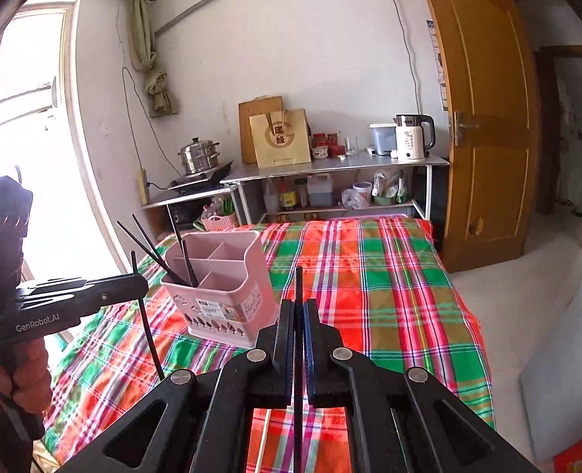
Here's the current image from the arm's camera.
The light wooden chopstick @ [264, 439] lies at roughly 7.7 inches from the camera.
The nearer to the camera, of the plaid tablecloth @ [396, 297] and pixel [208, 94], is the plaid tablecloth @ [396, 297].
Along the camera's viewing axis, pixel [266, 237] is 24.1 inches out.
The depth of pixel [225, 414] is 1.9 inches.
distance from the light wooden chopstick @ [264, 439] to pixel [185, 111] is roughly 76.4 inches
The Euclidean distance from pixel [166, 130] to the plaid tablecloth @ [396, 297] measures 75.4 inches.
